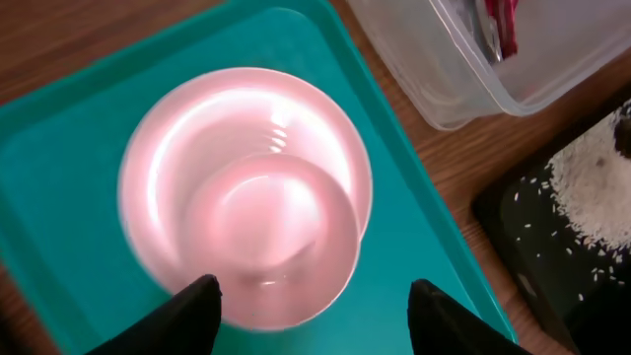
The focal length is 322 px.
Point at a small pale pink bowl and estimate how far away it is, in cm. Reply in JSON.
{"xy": [271, 232], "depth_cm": 25.9}
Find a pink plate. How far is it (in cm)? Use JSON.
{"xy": [187, 138], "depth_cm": 24.4}
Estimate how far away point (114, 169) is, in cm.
24.6
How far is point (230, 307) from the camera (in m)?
0.23
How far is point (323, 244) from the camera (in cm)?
26.5
